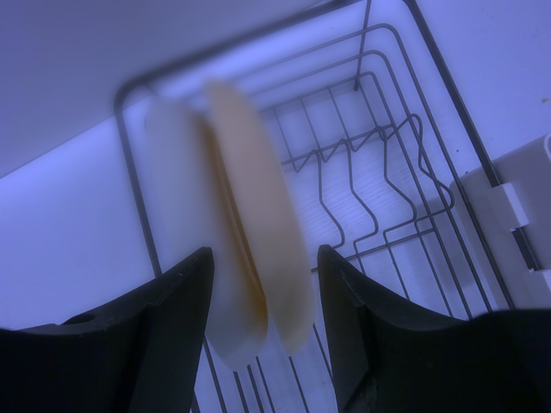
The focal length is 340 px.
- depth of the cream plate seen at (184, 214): 15.8cm
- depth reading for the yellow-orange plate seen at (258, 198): 15.8cm
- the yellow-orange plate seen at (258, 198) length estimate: 14.7cm
